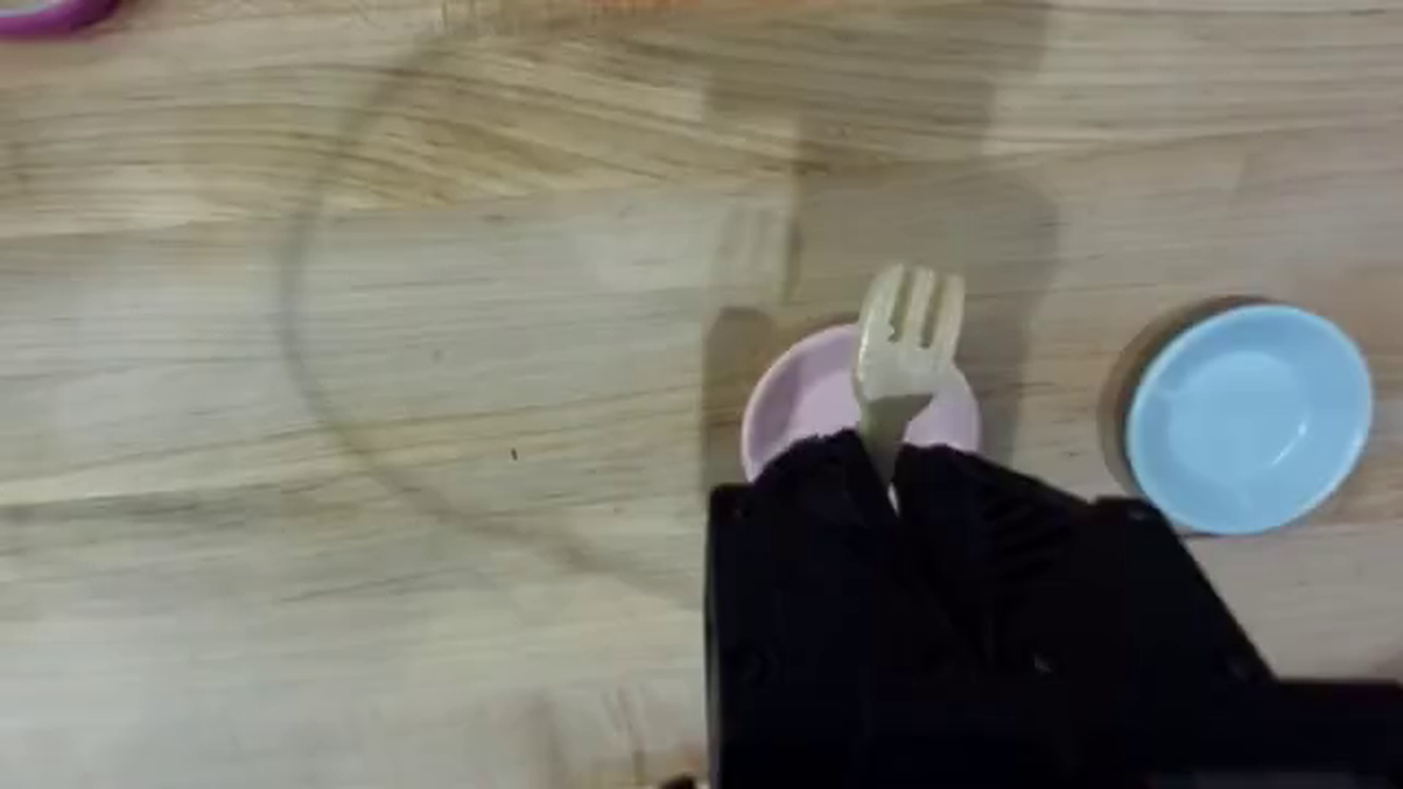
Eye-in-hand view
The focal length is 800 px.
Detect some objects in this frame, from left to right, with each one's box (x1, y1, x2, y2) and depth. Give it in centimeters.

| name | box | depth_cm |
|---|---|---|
| pink bowl | [741, 324, 980, 480] | 26.7 |
| light blue bowl | [1125, 305, 1372, 535] | 27.2 |

